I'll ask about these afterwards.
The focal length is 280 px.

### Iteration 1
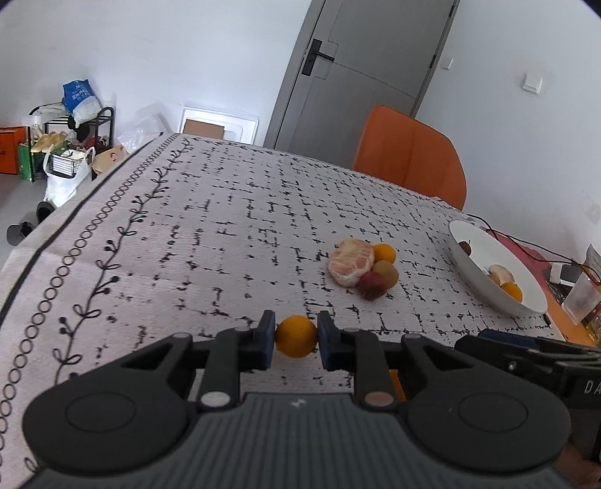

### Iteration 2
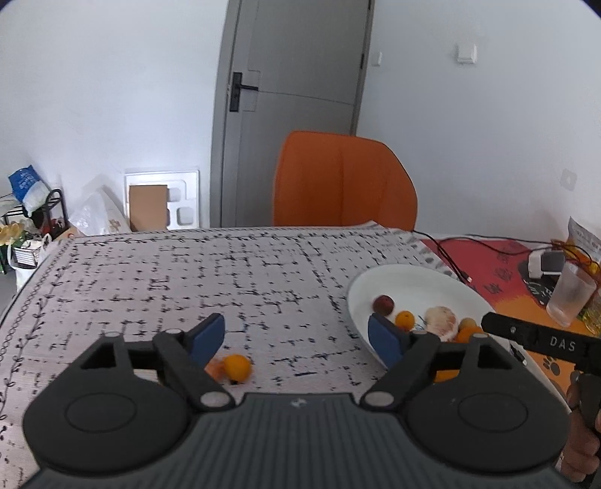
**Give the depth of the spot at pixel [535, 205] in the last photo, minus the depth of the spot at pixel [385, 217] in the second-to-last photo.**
0.236 m

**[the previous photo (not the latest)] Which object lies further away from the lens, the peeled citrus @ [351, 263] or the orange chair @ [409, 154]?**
the orange chair

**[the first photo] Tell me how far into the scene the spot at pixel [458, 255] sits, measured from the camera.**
roughly 0.312 m

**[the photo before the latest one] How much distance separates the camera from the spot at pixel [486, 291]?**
roughly 0.280 m

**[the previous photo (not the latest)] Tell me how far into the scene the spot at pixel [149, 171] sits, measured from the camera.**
roughly 0.291 m

